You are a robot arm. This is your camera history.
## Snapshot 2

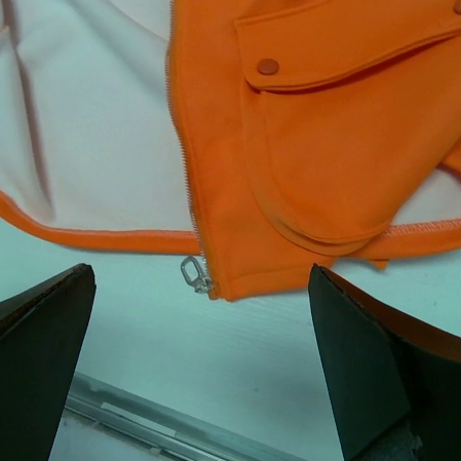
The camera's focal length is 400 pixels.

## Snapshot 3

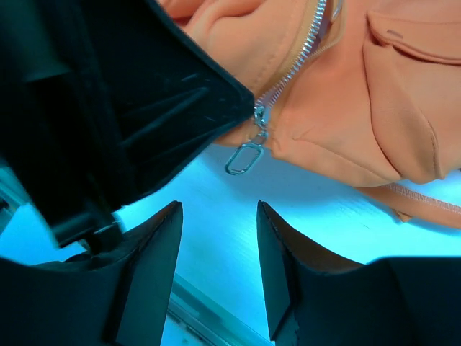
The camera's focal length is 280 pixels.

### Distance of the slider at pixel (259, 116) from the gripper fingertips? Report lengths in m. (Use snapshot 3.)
0.053 meters

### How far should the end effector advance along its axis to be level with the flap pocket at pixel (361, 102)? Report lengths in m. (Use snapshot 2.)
0.150 meters

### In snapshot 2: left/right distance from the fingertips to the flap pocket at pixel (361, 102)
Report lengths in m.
right: 0.100 meters

